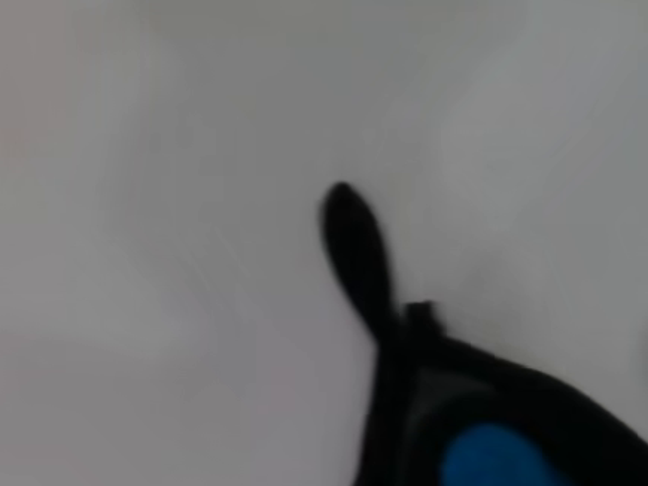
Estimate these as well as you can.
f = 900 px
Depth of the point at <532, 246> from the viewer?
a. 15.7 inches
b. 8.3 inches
b. 8.3 inches
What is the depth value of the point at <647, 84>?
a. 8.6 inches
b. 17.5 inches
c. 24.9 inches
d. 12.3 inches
a. 8.6 inches
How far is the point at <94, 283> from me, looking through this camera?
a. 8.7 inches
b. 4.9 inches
a. 8.7 inches
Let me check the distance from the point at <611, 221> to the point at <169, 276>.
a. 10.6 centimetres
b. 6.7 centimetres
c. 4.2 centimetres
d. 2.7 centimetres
a. 10.6 centimetres
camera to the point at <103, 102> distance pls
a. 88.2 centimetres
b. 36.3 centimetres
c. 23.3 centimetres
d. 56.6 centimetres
c. 23.3 centimetres
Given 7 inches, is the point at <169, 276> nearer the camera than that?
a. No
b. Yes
a. No
